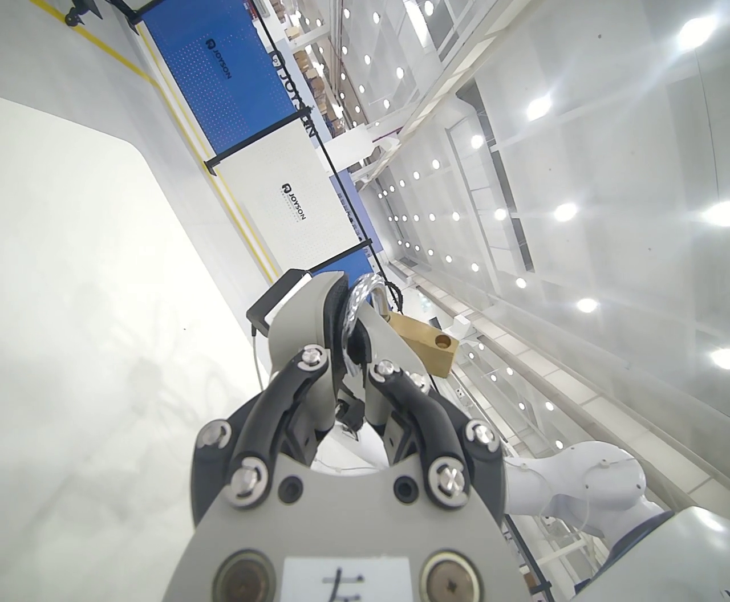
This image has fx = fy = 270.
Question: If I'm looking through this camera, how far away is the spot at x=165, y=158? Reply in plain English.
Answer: That's 6.2 feet.

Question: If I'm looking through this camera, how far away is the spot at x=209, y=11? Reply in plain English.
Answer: That's 6.7 feet.

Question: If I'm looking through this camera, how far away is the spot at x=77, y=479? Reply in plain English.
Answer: That's 0.6 feet.

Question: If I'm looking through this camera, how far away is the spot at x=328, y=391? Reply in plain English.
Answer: That's 0.3 feet.

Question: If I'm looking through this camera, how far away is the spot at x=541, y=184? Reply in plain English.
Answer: That's 18.9 feet.

